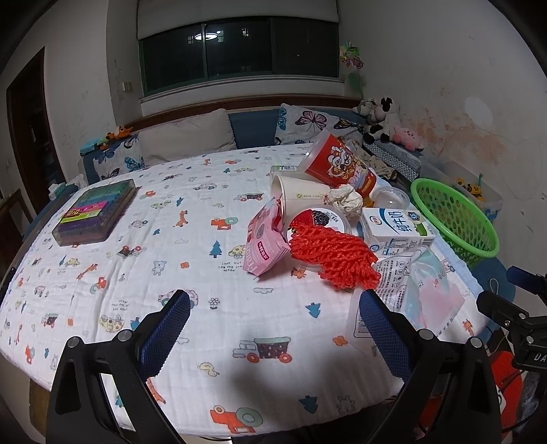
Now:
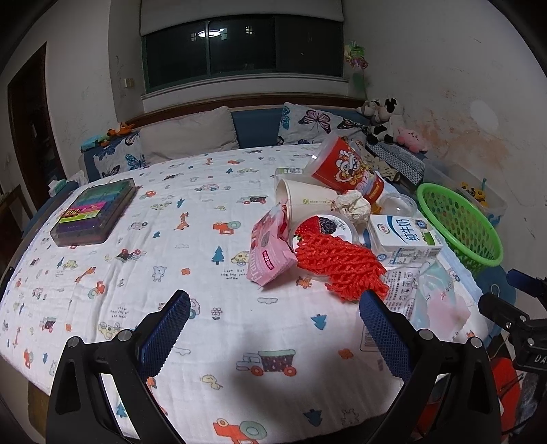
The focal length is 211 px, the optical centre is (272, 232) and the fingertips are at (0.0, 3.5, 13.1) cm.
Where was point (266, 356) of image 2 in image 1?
[261, 343]
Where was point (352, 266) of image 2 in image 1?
[343, 253]
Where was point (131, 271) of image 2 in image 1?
[132, 266]
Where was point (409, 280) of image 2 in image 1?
[401, 268]
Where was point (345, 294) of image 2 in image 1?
[338, 282]
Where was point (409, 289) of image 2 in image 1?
[401, 277]
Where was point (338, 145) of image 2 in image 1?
[330, 141]
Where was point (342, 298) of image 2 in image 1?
[335, 286]
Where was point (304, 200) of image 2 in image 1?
[298, 195]
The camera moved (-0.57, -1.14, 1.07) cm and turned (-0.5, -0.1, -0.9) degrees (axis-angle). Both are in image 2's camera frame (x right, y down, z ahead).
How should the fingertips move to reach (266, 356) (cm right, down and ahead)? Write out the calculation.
Match in image 1: (261, 343)
Lens distortion: too large to triangulate
Depth by eye: about 17.5 cm
Right of the camera: about -0.6 cm
Down from the camera: about 11.8 cm
From the fingertips = (right, down, depth) - fingertips = (-0.6, 11.8, 17.5) - (0.0, 3.5, 13.1) = (-0.6, 8.3, 4.4) cm
Is that point where the fingertips would close? no
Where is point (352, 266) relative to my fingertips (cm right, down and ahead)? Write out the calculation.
Match in image 1: (343, 253)
Lens distortion: small
Without the rotation = (343, 253) rotated by (0.5, 0.1, 0.9) degrees = (343, 252)
Disparity in y = 252 - 266 = -14 px
Pixels from centre = 252 - 232 = 20 px
Depth = (focal length * move down - pixels from centre * move ahead) / disparity = (211 * (-1.14) - 20 * 1.07) / (-14) = (-240.54 - 21.4) / (-14) = -261.94 / (-14) = 18.7 cm
Right of the camera: about 7.5 cm
Down from the camera: about 3.2 cm
From the fingertips = (right, down, depth) - fingertips = (7.5, 3.2, 18.7) - (0.0, 3.5, 13.1) = (7.5, -0.3, 5.6) cm
Is that point where the fingertips would close? no
